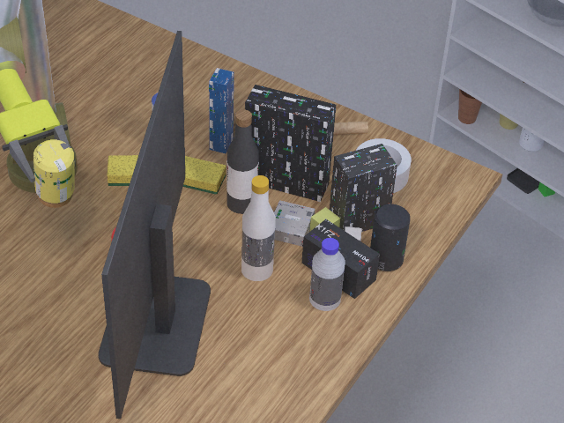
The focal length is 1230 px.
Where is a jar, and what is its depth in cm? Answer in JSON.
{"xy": [54, 173], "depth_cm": 196.8}
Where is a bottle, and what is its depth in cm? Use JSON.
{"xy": [258, 233], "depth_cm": 221.0}
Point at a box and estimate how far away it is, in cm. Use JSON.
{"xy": [292, 222], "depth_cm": 237.2}
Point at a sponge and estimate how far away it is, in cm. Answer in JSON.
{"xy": [204, 175], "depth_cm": 245.2}
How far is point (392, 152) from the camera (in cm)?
251.3
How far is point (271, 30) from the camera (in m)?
4.01
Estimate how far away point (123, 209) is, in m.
1.80
